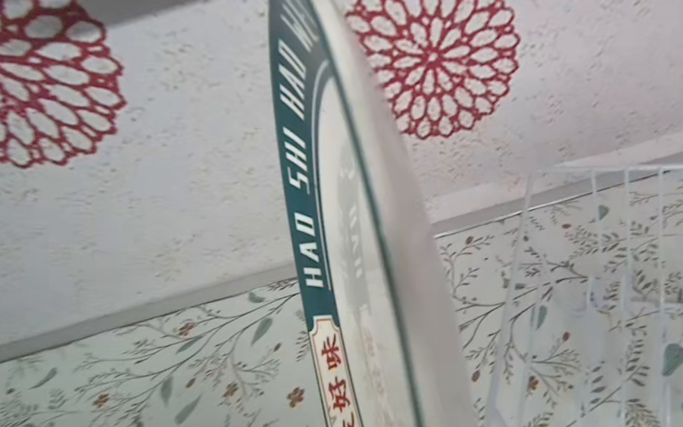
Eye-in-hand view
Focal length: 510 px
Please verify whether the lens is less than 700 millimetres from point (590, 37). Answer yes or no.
yes
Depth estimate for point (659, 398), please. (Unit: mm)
Approximately 336 millimetres.
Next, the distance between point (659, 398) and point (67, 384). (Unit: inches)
Around 22.9 inches, point to point.
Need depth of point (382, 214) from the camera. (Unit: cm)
Close to 7.1 centimetres.
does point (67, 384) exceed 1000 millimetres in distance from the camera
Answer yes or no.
no
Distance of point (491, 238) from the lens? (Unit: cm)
Approximately 51.8 centimetres.
